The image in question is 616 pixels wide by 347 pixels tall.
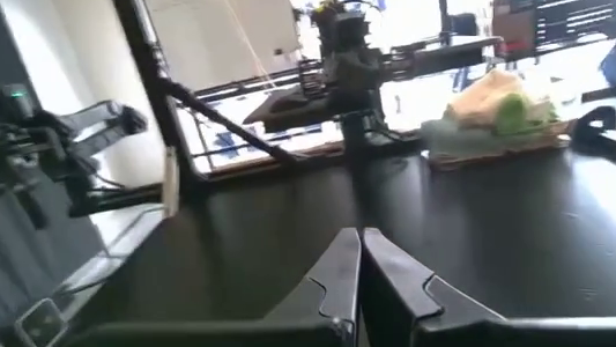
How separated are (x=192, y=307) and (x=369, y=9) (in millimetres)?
495

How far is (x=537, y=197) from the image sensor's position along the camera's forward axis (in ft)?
1.511

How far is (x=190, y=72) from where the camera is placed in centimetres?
355.0

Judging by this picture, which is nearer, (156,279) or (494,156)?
(156,279)

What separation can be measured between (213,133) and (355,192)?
0.387m

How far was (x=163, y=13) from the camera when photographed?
11.125 ft

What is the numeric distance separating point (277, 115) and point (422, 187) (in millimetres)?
656

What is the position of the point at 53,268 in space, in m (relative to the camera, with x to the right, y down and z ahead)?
(-1.452, 0.547, 2.201)

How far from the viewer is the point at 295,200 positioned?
63.0 cm

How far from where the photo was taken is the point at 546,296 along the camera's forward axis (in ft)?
1.001

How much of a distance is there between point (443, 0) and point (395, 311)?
162.1cm

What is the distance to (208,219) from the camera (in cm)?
63.9

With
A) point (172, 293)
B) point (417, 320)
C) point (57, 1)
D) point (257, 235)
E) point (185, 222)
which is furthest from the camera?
point (57, 1)

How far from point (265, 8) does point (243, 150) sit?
2.802m

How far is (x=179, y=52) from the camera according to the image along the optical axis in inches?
137.52

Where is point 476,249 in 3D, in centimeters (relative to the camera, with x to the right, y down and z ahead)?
(18.0, 8.1, 39.0)

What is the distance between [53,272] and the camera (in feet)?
7.203

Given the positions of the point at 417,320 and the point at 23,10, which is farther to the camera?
the point at 23,10

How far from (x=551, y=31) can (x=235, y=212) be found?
2.270 metres

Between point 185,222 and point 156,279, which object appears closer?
point 156,279

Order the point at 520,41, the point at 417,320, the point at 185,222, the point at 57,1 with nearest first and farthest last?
the point at 417,320
the point at 185,222
the point at 520,41
the point at 57,1

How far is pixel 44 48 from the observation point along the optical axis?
2605 millimetres

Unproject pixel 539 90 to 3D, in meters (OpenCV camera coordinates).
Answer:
(0.365, -0.131, 0.576)
